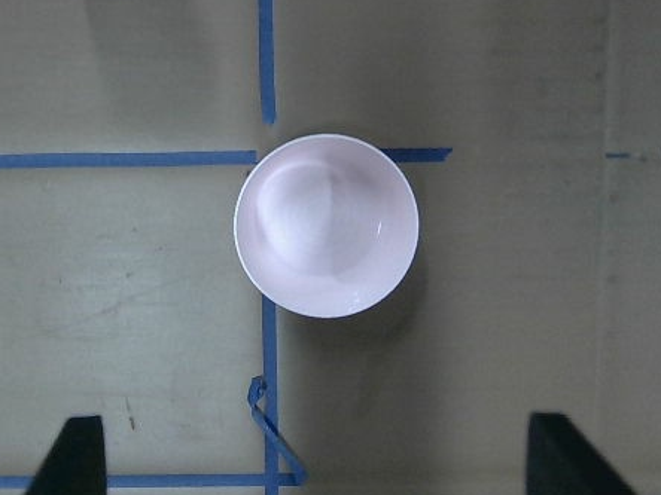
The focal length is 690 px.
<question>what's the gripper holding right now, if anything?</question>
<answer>nothing that can be seen</answer>
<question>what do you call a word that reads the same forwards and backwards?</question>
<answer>it's called a palindrome.</answer>
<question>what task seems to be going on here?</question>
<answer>it's not certain, but the gripper may be about to pick up the bowl.</answer>
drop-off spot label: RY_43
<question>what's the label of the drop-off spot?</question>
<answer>the drop-off spot is labelled RY_43.</answer>
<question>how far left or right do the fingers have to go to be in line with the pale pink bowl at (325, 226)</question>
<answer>2.9 cm right.</answer>
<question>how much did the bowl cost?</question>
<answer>i can't tell its price from a photo.</answer>
